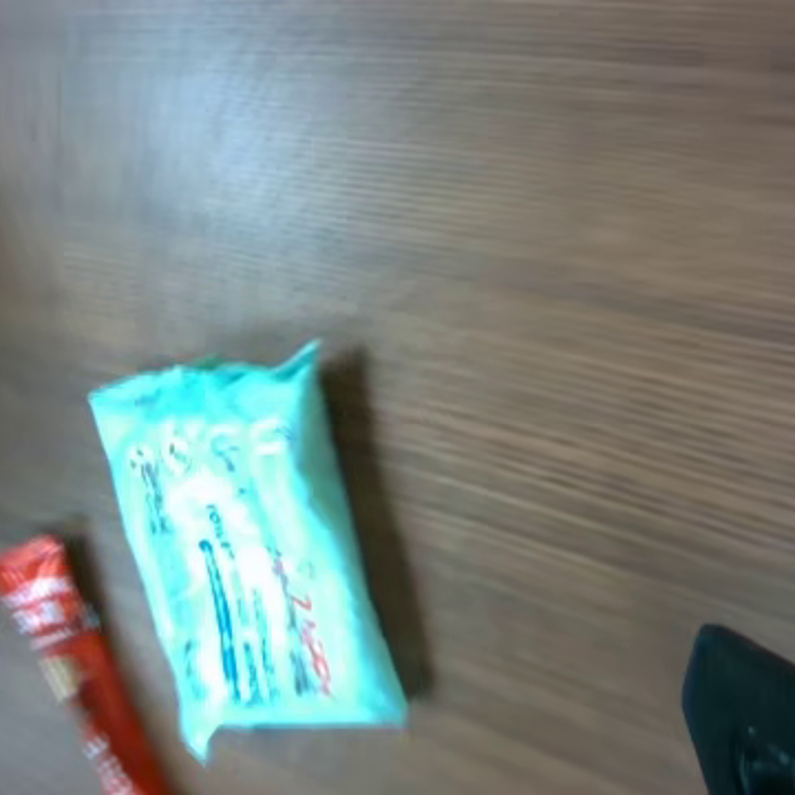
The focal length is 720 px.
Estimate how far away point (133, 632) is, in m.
0.268
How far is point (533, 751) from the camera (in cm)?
21.9
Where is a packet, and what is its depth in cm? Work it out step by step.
Pixel: (217, 440)
Opposite edges: (201, 364), (291, 724)
Size in the image = √((291 − 201)² + (724 − 364)²) = 371 px
True size ≈ 11.0 cm
Distance from the camera = focal length × true size / size in the image = 720 × 11.0 / 371 = 21.3 cm
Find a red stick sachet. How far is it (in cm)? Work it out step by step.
Pixel: (29, 573)
Opposite edges: (51, 688), (113, 660)
Size in the image = √((113 − 51)² + (688 − 660)²) = 68 px
True size ≈ 2.4 cm
Distance from the camera = focal length × true size / size in the image = 720 × 2.4 / 68 = 25.4 cm
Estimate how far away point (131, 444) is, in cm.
22.0
